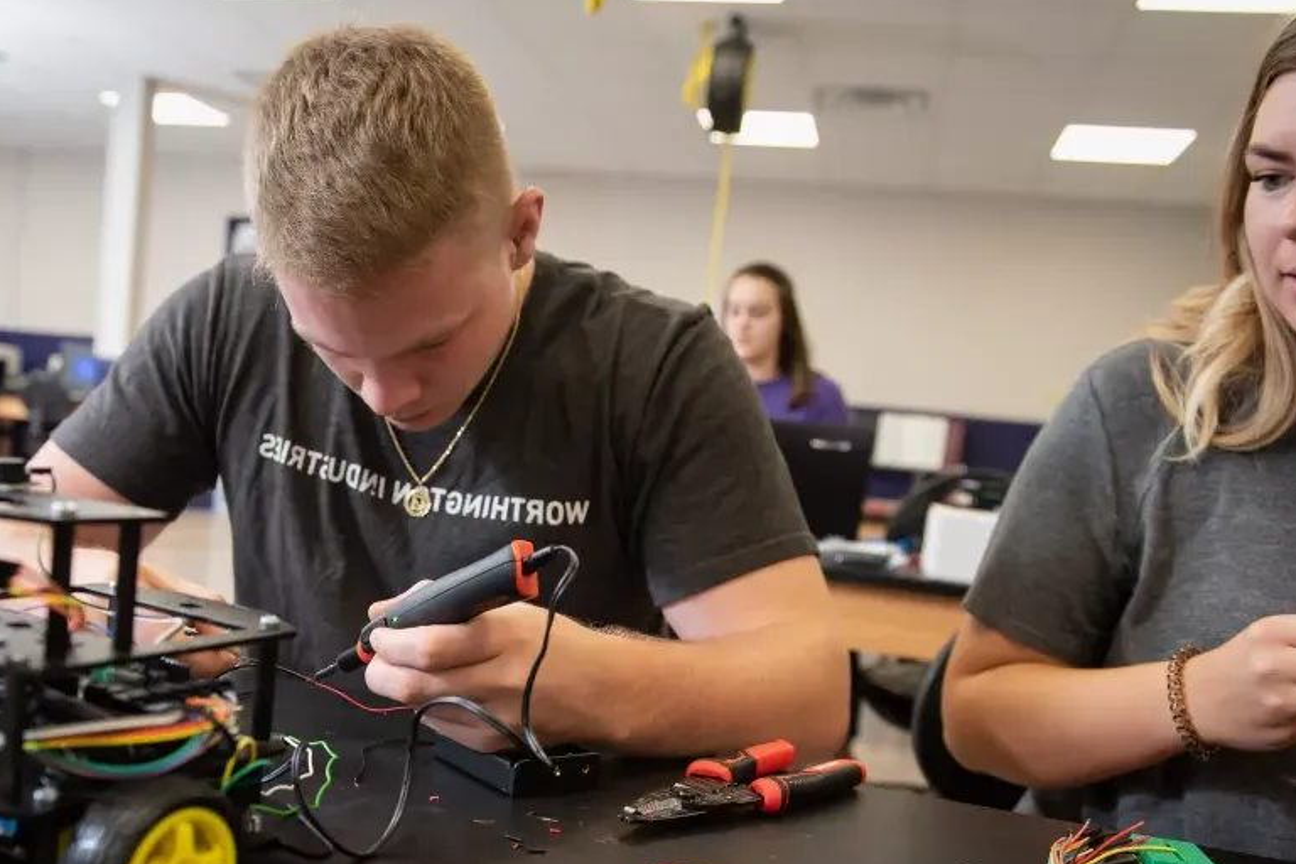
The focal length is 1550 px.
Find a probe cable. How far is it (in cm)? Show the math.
Position in the image: (461, 704)
Opposite edges: (333, 847), (579, 557)
Span in pixels = √((579 - 333)² + (847 - 557)²) = 380 px
Physical span ≈ 20.8 cm
Depth = focal length × physical span / span in pixels = 1550 × 20.8 / 380 = 84.8 cm
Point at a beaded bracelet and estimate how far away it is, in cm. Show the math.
Position in the image: (1180, 702)
Opposite edges: (1177, 648), (1195, 758)
Span in pixels = √((1195 - 1177)² + (758 - 648)²) = 111 px
Physical span ≈ 7.0 cm
Depth = focal length × physical span / span in pixels = 1550 × 7.0 / 111 = 97.7 cm
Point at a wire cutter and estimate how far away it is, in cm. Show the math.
Position in the image: (746, 790)
Opposite edges: (620, 812), (866, 772)
Span in pixels = √((866 - 620)² + (812 - 772)²) = 249 px
Physical span ≈ 13.6 cm
Depth = focal length × physical span / span in pixels = 1550 × 13.6 / 249 = 84.7 cm
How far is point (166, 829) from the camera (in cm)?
60.4
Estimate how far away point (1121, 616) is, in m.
1.128
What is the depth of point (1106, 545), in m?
1.113
